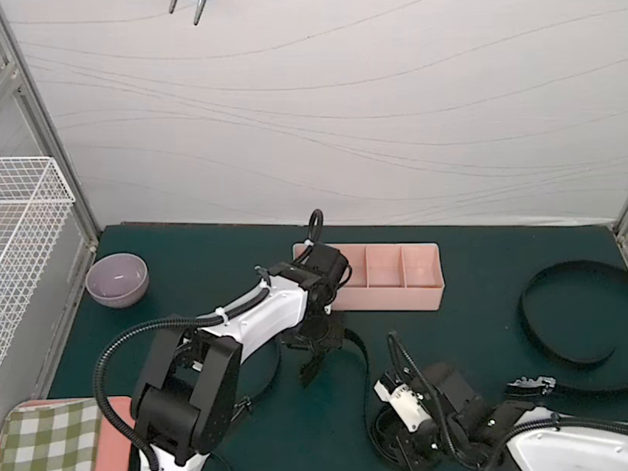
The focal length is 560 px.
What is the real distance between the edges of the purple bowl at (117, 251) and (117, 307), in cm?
11.4
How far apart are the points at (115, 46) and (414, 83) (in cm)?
52.1
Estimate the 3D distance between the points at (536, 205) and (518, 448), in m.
0.747
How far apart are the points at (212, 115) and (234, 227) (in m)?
0.270
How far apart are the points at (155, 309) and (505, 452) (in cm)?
76.6
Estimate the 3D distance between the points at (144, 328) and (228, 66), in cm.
60.3
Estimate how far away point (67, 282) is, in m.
1.187
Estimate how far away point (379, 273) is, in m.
1.161
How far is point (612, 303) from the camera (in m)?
1.115
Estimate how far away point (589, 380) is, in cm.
100.6
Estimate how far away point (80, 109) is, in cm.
102.6
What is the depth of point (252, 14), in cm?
89.8
